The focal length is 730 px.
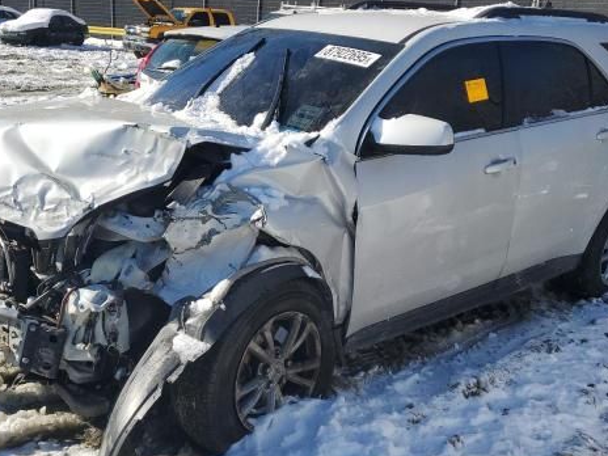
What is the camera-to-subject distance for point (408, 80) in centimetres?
375

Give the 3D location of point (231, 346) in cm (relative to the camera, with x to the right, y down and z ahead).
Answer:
(-30, 49, 300)

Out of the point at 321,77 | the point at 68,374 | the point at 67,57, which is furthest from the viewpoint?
the point at 67,57

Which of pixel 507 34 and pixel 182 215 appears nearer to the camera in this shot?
pixel 182 215

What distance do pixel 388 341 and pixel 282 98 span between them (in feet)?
5.36

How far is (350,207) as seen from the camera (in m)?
3.43

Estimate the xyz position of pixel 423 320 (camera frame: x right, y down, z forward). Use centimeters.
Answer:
(65, 50, 400)

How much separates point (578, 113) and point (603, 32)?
78 centimetres

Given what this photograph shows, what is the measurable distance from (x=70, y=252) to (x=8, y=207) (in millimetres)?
320

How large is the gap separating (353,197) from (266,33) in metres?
1.57

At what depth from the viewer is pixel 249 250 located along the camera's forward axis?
10.3ft

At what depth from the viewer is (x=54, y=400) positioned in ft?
11.9

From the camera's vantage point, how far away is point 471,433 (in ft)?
11.5

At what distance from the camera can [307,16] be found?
15.4 ft

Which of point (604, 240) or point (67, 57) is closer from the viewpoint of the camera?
point (604, 240)

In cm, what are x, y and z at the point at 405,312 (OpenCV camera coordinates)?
(54, 45, 388)

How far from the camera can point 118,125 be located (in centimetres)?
332

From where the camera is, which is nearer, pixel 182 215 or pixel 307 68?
pixel 182 215

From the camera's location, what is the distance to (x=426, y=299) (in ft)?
13.0

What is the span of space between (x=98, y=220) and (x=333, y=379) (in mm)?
1632

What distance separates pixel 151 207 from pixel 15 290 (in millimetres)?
672

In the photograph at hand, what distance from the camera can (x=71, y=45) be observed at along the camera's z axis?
2959 cm

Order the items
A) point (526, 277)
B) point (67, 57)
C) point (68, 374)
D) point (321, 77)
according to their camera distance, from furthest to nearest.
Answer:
point (67, 57)
point (526, 277)
point (321, 77)
point (68, 374)
